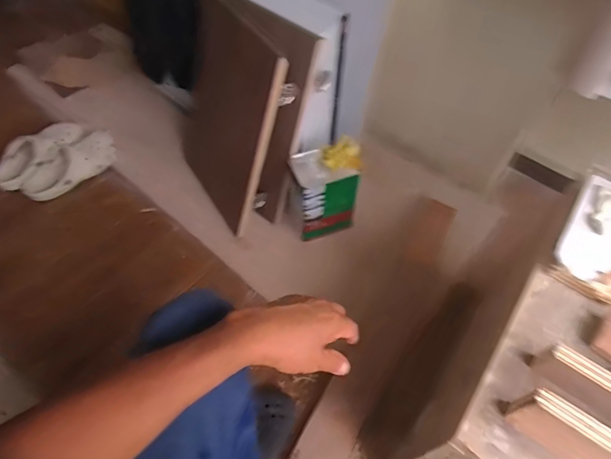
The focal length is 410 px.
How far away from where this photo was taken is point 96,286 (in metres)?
1.073

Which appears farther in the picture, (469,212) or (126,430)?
(469,212)

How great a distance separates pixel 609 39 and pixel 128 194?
1.131 meters

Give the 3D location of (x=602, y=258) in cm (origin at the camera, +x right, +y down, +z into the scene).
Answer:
(38.3, 3.6, 51.0)

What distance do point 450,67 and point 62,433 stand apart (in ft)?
3.571

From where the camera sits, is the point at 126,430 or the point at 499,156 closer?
the point at 126,430

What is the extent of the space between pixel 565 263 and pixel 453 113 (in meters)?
0.724

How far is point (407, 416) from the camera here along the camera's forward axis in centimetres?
86.6

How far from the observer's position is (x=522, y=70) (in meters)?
0.994

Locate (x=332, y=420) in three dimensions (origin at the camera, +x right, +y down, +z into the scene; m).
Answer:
(0.057, 0.381, 0.856)

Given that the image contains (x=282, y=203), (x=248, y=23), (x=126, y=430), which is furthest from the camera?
(x=282, y=203)

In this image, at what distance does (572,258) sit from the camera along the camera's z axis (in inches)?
20.34

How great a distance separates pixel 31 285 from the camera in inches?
43.92

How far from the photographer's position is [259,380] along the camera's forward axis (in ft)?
2.944

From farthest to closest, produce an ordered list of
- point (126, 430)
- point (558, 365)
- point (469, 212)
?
1. point (469, 212)
2. point (558, 365)
3. point (126, 430)

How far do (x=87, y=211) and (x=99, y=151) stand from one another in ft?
0.611

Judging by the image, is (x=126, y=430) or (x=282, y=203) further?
(x=282, y=203)

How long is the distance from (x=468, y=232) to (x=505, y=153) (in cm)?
25.7

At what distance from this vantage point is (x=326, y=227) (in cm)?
104.3

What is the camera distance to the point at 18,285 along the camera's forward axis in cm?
109.8

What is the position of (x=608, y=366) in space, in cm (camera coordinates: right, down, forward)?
(34.5, 15.4, 46.0)

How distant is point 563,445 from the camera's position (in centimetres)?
41.1

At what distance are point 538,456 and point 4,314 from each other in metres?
1.197
